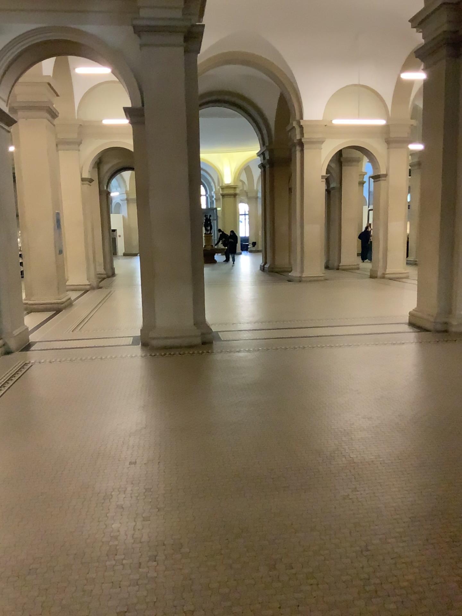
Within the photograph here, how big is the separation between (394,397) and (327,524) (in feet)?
7.00

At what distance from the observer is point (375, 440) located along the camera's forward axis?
3.69 metres

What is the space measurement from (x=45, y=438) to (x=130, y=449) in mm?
721

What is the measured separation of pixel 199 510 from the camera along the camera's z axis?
2836 millimetres

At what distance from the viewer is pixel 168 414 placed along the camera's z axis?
430 centimetres

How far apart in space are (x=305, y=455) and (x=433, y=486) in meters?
0.83

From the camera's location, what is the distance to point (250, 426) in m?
4.02

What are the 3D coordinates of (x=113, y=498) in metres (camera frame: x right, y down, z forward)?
(-0.68, 1.15, 2.98)

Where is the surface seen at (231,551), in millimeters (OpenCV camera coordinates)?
(5, 1213, 2477)

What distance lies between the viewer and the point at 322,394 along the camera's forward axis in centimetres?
468

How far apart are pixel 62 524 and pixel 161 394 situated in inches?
82.2

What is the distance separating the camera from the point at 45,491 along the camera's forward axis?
3088 millimetres

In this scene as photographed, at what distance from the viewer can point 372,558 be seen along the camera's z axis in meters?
2.40

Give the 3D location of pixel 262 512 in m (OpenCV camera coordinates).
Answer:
(0.18, 1.16, 2.80)

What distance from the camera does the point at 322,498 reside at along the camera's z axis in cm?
293

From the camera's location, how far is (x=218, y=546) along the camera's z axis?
99.0 inches
